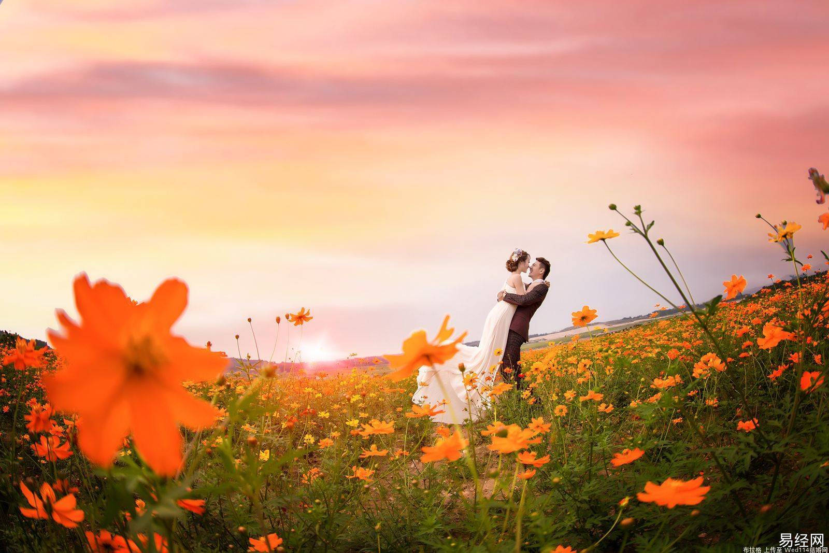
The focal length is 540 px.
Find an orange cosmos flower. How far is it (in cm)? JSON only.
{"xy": [129, 373], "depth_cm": 16.3}
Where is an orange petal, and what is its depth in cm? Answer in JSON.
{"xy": [156, 435], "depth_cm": 16.0}
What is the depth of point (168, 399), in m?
0.161
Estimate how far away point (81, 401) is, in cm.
15.7
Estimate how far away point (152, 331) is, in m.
0.160
